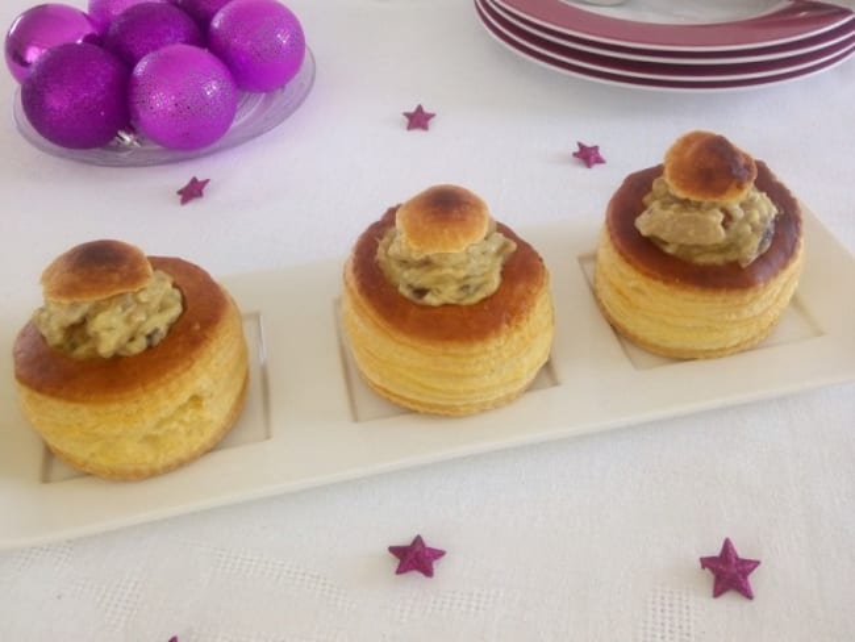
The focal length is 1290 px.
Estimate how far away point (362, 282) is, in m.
0.47
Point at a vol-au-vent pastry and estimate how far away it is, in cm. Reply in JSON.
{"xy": [129, 362], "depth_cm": 44.1}
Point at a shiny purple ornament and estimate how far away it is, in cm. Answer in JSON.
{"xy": [182, 98], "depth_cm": 57.4}
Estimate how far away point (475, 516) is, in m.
0.46
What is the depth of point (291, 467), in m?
0.45
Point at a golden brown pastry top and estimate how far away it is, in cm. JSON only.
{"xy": [134, 367], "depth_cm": 44.0}
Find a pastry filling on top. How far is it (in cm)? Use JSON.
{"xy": [112, 321], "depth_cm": 43.9}
